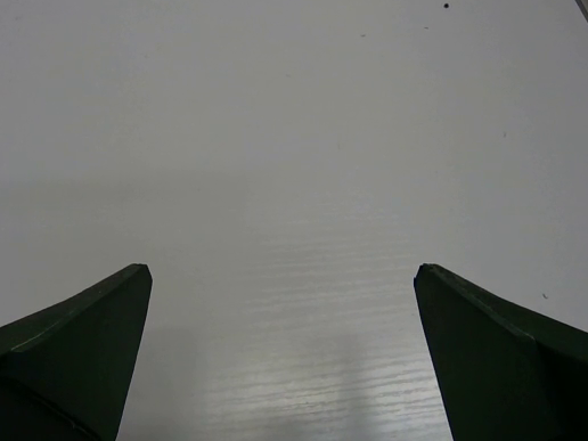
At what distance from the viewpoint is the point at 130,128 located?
0.27 meters

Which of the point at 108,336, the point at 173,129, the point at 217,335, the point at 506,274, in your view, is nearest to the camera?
the point at 108,336

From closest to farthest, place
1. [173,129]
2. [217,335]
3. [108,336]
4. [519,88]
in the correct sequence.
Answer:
[108,336] < [217,335] < [173,129] < [519,88]

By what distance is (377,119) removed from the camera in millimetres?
278

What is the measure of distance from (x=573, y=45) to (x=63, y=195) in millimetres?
355

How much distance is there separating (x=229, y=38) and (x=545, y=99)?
21.5 centimetres

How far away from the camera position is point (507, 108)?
0.29 meters

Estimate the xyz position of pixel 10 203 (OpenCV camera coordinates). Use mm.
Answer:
(-155, -9, 242)

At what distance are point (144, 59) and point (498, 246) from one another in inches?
9.70

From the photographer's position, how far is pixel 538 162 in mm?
271

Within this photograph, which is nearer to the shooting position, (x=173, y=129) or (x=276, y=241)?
(x=276, y=241)

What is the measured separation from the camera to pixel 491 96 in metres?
0.29

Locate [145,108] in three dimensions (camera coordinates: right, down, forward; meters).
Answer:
(-0.092, -0.069, 0.273)

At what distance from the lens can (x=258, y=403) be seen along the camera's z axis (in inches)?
8.02

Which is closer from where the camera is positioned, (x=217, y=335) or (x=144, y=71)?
(x=217, y=335)

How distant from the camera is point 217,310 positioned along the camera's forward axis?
0.726 ft

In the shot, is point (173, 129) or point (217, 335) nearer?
point (217, 335)

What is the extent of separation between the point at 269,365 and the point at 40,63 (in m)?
0.24

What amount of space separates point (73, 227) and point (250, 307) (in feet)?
0.34

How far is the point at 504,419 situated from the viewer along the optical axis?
0.09 m

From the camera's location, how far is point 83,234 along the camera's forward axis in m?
0.24

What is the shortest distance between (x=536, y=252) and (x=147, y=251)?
0.684 ft

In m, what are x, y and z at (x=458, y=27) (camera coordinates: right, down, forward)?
(0.118, -0.138, 0.318)
